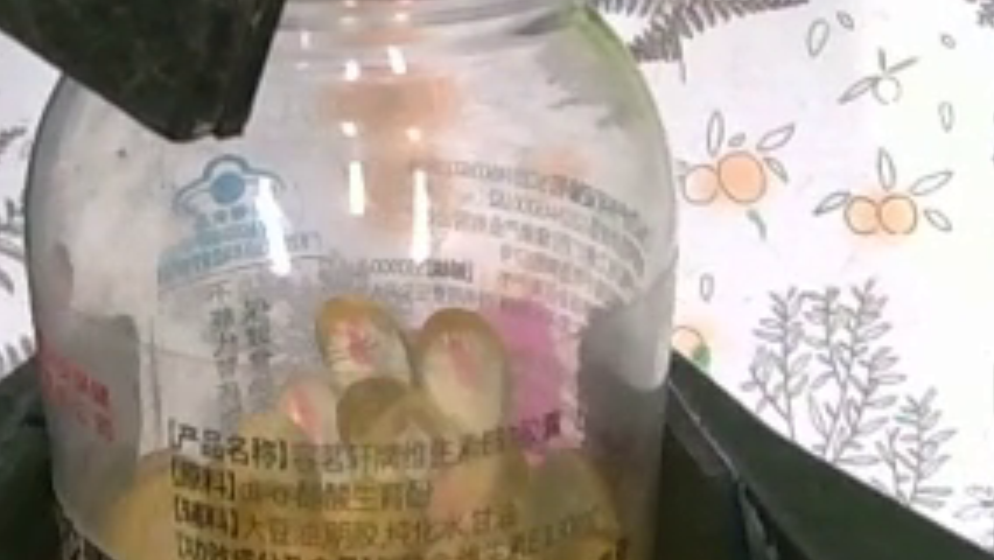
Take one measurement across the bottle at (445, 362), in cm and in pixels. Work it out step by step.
Real span: about 4.7 cm
Edge pixels: (40, 362), (666, 362)
Span in the image = 666 - 40 = 626 px
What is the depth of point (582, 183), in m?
0.095
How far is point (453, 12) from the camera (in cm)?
8.8
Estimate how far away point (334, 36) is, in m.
0.087
